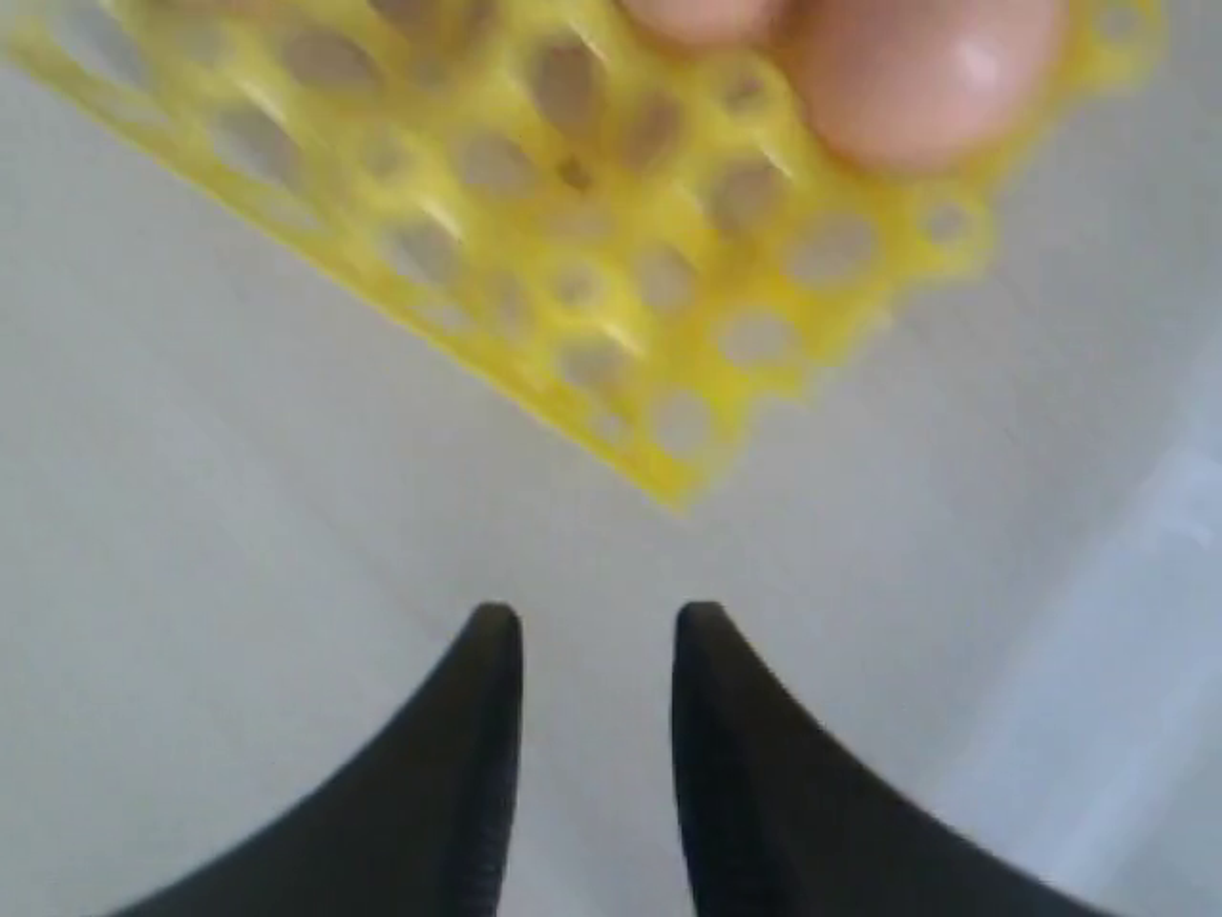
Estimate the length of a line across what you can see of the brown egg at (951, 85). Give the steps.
Physical size ≈ 4.3 cm
Edge pixels: (797, 85), (1041, 85)
Size in pixels = 1041 - 797 = 244 px
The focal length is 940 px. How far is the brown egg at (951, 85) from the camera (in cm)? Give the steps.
Distance = focal length · physical size / size in pixels = 940 · 4.3 / 244 = 16.6 cm
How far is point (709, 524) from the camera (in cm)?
22.3
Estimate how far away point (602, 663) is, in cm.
22.4
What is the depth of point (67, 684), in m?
0.227
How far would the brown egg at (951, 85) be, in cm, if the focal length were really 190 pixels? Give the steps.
Distance = focal length · physical size / size in pixels = 190 · 4.3 / 244 = 3.3 cm
